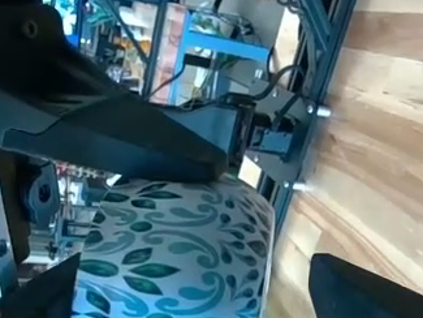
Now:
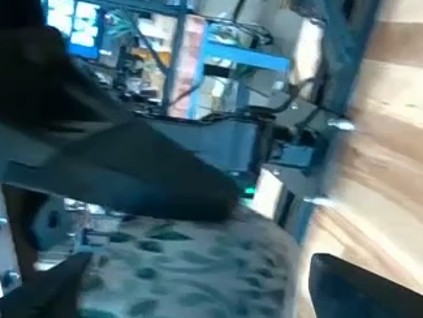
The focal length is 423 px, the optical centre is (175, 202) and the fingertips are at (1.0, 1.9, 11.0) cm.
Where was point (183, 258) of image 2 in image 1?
[173, 213]
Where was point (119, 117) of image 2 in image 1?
[112, 91]
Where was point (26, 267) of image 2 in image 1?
[18, 241]
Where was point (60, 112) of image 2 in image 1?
[55, 86]
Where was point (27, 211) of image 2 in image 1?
[20, 185]
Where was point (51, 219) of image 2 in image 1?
[43, 192]
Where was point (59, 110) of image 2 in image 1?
[54, 84]
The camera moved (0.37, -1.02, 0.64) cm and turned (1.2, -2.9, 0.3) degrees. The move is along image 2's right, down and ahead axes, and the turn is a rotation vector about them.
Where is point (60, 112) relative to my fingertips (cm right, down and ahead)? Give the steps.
Match in image 1: (55, 86)
Lens distortion: small
With the camera's turn undone = (55, 86) rotated by (-1.2, 2.9, -0.3) degrees = (78, 97)
Shift in x = 78 - 60 = 18 px
Pixels from centre = 78 - 175 = -97 px
Depth = (focal length · move right - pixels from centre · move ahead) / shift = (423 · 0.37 - (-97) · 0.64) / 18 = (156.51 - (-62.08)) / 18 = 218.59 / 18 = 12.1 cm
Right of the camera = (x - centre x) · depth / focal length = (60 - 175) · 12.1 / 423 = -3.3 cm
Down from the camera = (y - centre y) · depth / focal length = (112 - 202) · 12.1 / 423 = -2.6 cm
From the fingertips = (right, down, depth) - fingertips = (-3.3, -2.6, 12.1) - (1.0, 1.9, 11.0) = (-4.3, -4.5, 1.1) cm
Between the fingers? no
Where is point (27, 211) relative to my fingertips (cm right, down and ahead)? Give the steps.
Match in image 1: (20, 185)
Lens distortion: small
With the camera's turn undone = (20, 185) rotated by (-1.2, 2.9, -0.3) degrees = (44, 195)
Shift in x = 44 - 27 = 17 px
Pixels from centre = 44 - 175 = -131 px
Depth = (focal length · move right - pixels from centre · move ahead) / shift = (423 · 0.37 - (-131) · 0.64) / 17 = (156.51 - (-83.84)) / 17 = 240.35 / 17 = 14.1 cm
Right of the camera = (x - centre x) · depth / focal length = (27 - 175) · 14.1 / 423 = -4.9 cm
Down from the camera = (y - centre y) · depth / focal length = (211 - 202) · 14.1 / 423 = 0.3 cm
From the fingertips = (right, down, depth) - fingertips = (-4.9, 0.3, 14.1) - (1.0, 1.9, 11.0) = (-5.9, -1.6, 3.1) cm
Between the fingers? no
